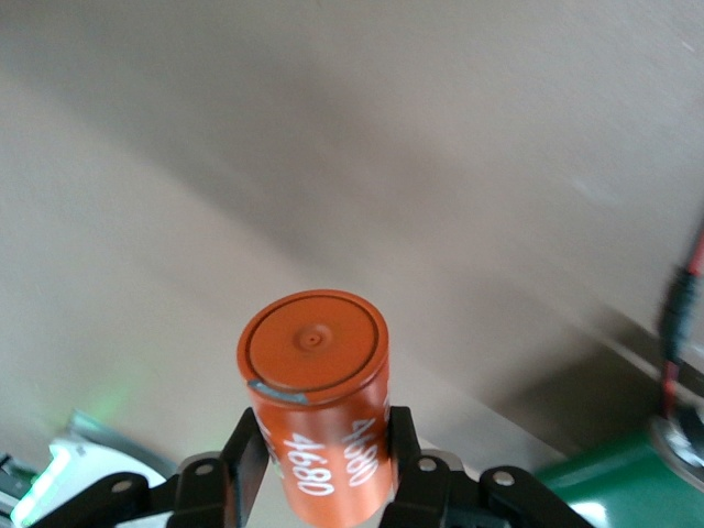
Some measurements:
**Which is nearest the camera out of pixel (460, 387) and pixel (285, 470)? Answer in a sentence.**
The nearer one is pixel (285, 470).

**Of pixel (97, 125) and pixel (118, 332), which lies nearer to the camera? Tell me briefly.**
Pixel (97, 125), I think.

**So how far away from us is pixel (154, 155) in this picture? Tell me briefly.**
Maybe 245 millimetres.

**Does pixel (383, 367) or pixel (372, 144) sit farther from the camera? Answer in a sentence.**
I'd go with pixel (372, 144).

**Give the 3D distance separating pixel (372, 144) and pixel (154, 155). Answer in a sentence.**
I get 129 millimetres.

